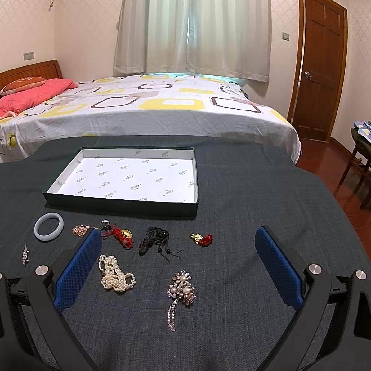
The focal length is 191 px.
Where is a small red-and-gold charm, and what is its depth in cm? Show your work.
Pixel: (202, 239)
Edge pixels: (192, 239), (213, 240)
Span in the image = √((213 − 192)² + (240 − 239)²) = 21 px
Real span ≈ 3.3 cm
Distance = focal length × real span ÷ span in the image = 191 × 3.3 ÷ 21 = 30.0 cm
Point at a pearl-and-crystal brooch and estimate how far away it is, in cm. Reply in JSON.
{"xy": [182, 290], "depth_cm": 21.3}
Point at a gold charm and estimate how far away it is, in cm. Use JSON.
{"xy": [122, 237], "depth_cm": 28.8}
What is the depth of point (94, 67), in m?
1.810
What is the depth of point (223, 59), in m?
1.613
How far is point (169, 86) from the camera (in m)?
1.205
